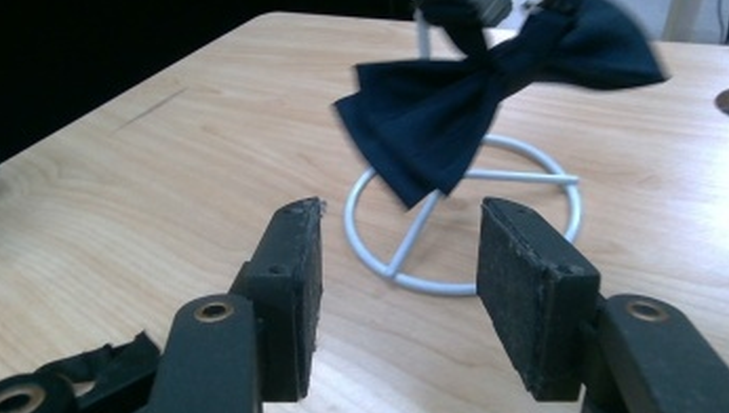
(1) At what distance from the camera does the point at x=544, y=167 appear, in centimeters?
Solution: 28.6 cm
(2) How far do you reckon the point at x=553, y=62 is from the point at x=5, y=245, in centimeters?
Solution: 38.1 cm
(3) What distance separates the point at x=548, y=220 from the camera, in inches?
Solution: 10.0 in
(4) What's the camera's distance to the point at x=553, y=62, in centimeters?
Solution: 15.4 cm
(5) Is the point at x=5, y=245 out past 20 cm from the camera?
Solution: yes
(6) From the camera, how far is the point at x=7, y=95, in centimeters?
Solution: 90.8 cm
